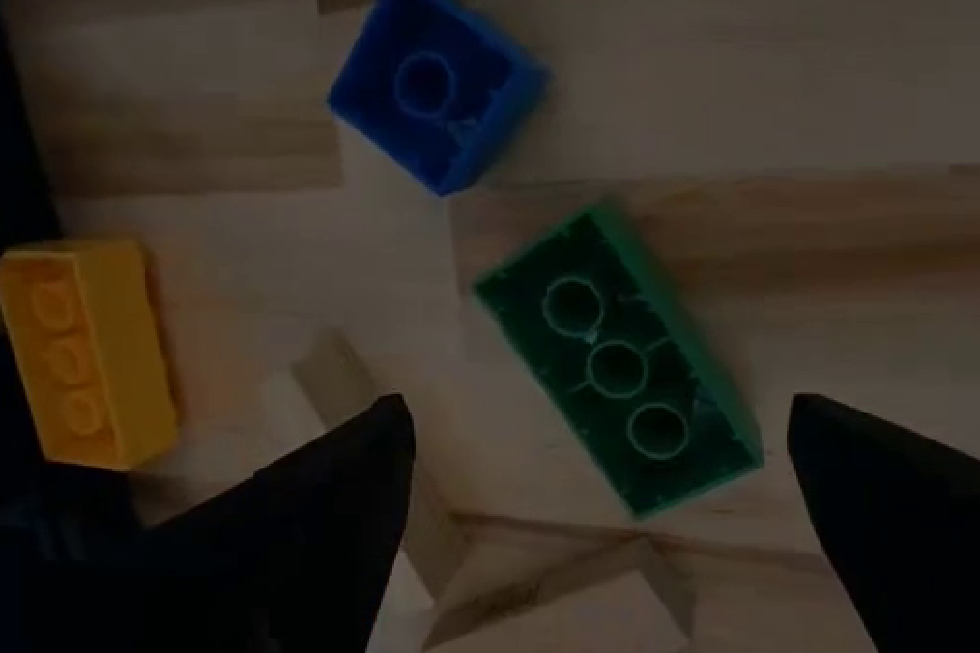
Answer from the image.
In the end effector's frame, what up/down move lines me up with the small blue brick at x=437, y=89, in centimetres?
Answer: Move 5.4 cm up.
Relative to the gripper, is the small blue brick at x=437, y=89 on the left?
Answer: yes
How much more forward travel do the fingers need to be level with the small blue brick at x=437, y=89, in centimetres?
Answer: It's 4.0 cm.
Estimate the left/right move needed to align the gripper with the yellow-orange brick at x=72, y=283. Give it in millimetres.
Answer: That's 143 mm to the left.
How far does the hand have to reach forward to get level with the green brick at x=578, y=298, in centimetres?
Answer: About 3.0 cm.
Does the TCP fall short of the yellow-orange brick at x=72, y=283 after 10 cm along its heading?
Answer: no
